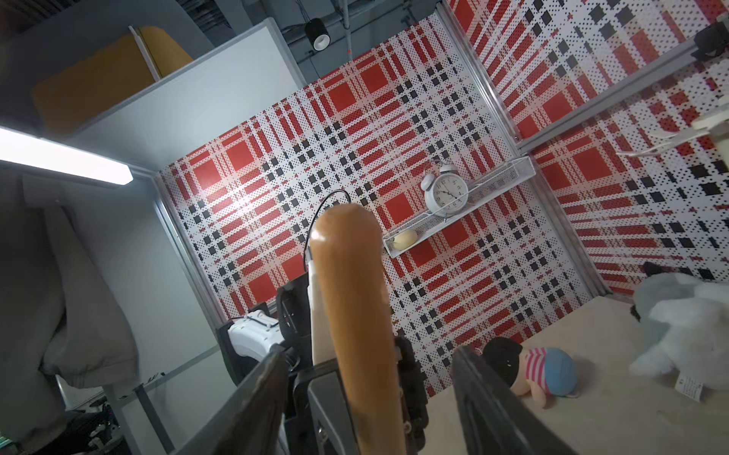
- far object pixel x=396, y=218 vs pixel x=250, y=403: pixel x=396, y=218
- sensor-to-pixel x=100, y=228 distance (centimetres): 80.3
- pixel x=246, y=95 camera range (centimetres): 84.7
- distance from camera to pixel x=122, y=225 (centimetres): 80.2
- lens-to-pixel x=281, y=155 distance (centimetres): 80.2
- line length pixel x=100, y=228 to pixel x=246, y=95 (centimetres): 60.3
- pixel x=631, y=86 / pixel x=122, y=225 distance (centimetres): 129.8
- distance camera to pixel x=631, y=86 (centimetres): 43.6
